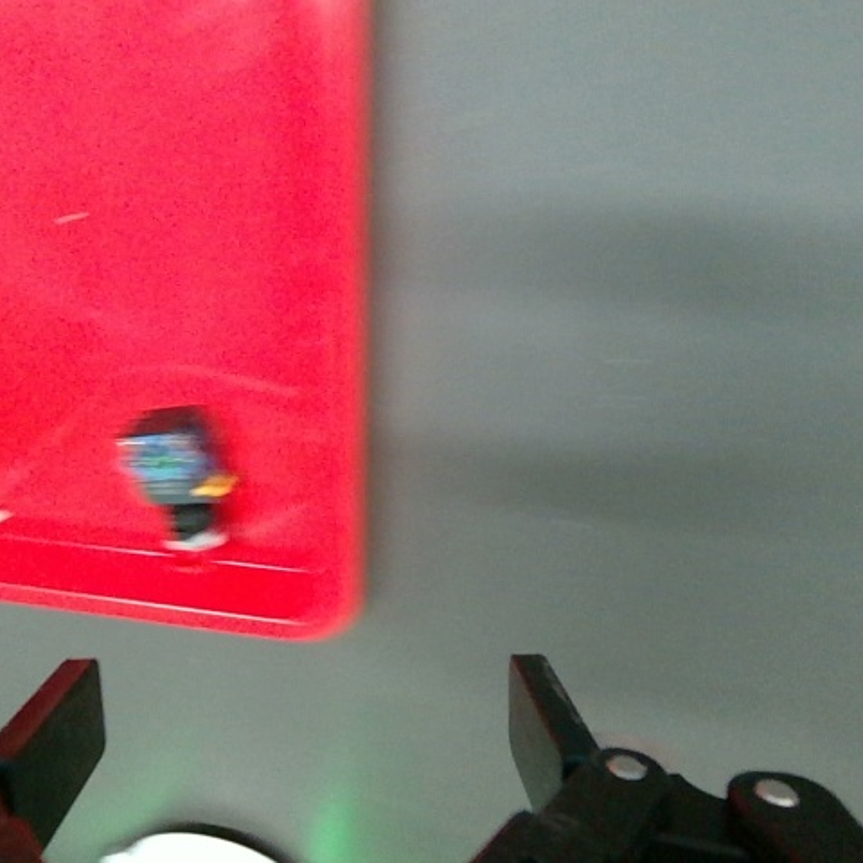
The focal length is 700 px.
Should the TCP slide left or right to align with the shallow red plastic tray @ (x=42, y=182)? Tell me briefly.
The shallow red plastic tray @ (x=42, y=182)? left.
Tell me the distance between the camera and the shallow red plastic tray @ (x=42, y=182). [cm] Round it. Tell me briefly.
30cm or so.
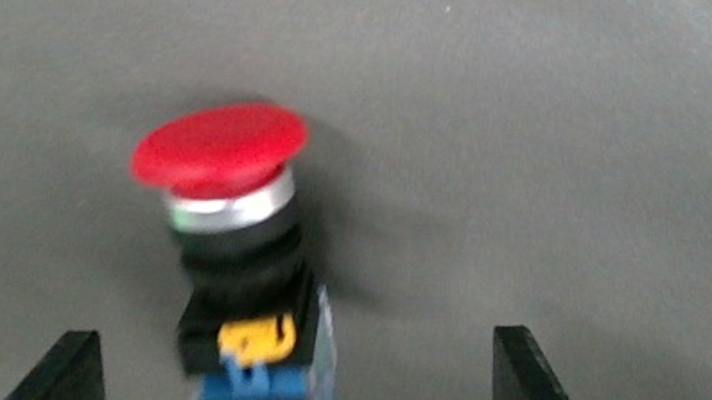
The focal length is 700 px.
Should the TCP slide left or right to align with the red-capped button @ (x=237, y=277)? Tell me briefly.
The red-capped button @ (x=237, y=277)? left.
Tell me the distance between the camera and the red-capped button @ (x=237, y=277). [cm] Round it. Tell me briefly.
15cm or so.
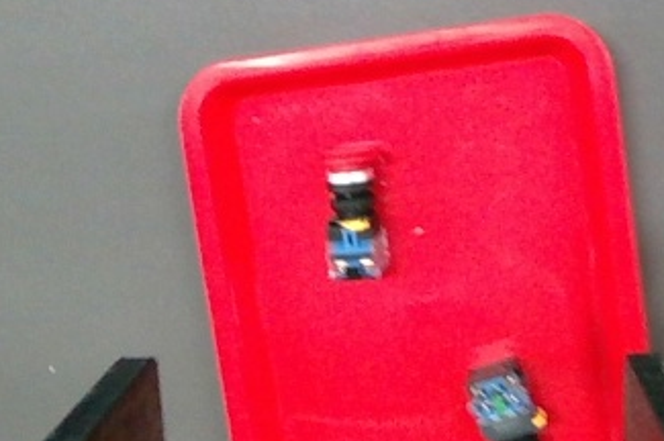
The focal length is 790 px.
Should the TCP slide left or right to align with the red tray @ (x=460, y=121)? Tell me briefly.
The red tray @ (x=460, y=121)? right.
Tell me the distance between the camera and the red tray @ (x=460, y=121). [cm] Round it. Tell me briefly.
50cm or so.
